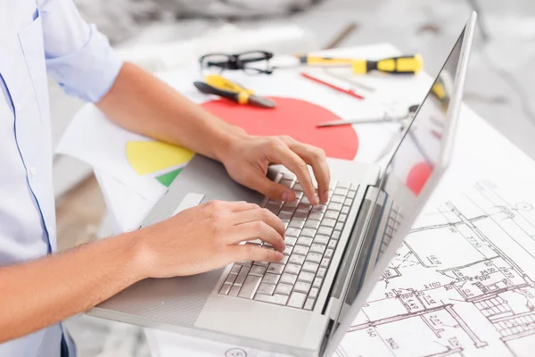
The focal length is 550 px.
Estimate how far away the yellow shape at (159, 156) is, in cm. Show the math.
Edges: (125, 154), (193, 154)
True size across the line of sight ≈ 11.1 cm
Size in pixels = 193 − 125 = 68 px
Depth = focal length × true size / size in pixels = 550 × 11.1 / 68 = 89.8 cm
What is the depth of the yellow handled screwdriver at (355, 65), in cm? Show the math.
Edges: (300, 63), (422, 63)
True size across the line of sight ≈ 25.3 cm
Size in pixels = 422 − 300 = 122 px
Depth = focal length × true size / size in pixels = 550 × 25.3 / 122 = 114.1 cm
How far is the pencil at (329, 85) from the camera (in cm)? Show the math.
Edges: (300, 73), (364, 98)
True size across the line of sight ≈ 13.8 cm
Size in pixels = √((364 − 300)² + (98 − 73)²) = 69 px
Depth = focal length × true size / size in pixels = 550 × 13.8 / 69 = 110.0 cm
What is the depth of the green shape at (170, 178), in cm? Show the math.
Edges: (156, 178), (182, 168)
True size across the line of sight ≈ 4.4 cm
Size in pixels = √((182 − 156)² + (178 − 168)²) = 28 px
Depth = focal length × true size / size in pixels = 550 × 4.4 / 28 = 86.4 cm
